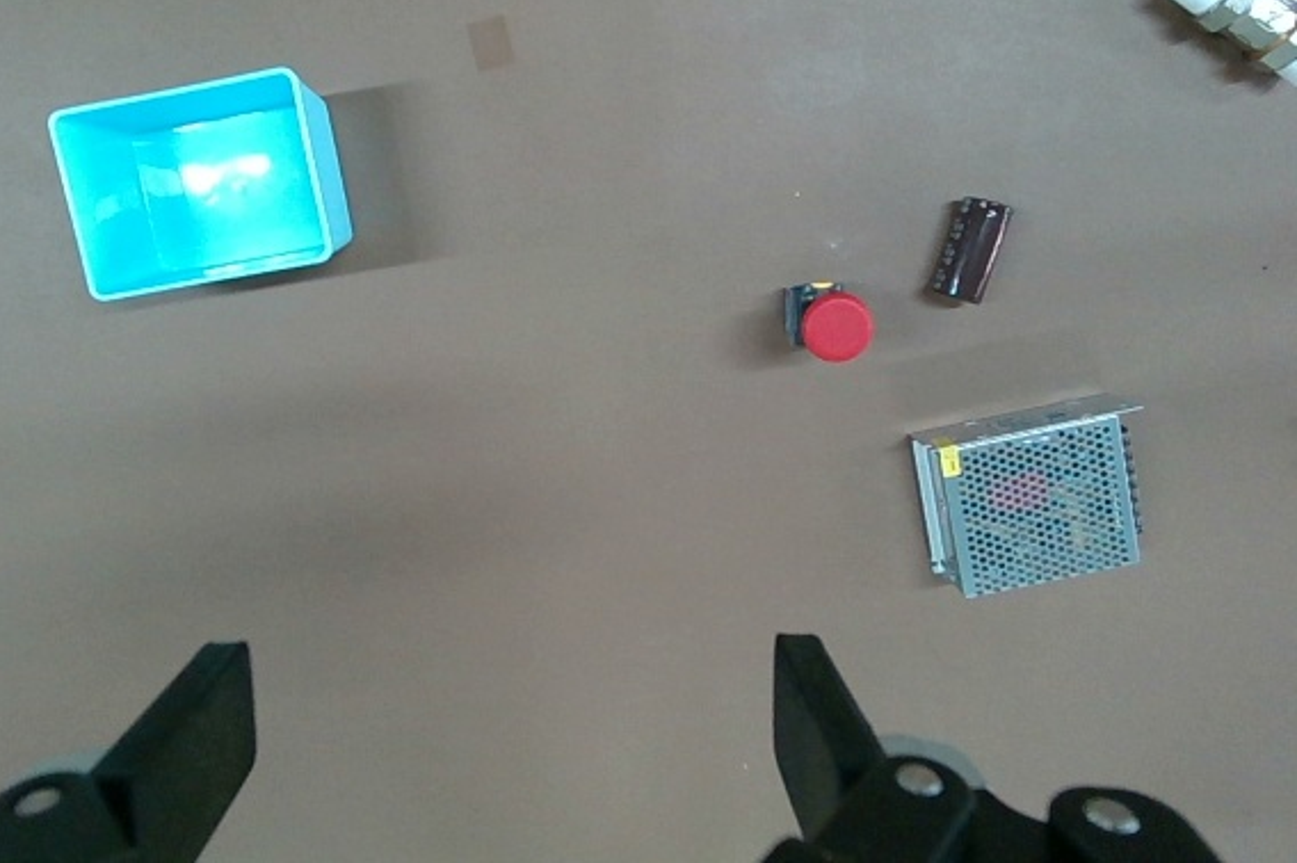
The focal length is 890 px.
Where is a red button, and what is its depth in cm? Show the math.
Position in the image: (836, 327)
Edge pixels: (802, 327), (873, 327)
Apparent size = 873 − 802 = 71 px
Physical size ≈ 3.9 cm
Distance = focal length × physical size / apparent size = 890 × 3.9 / 71 = 48.9 cm
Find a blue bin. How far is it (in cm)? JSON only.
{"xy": [197, 183], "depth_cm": 56.4}
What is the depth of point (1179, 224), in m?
0.547
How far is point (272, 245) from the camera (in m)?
0.568
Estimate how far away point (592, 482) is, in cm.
58.3
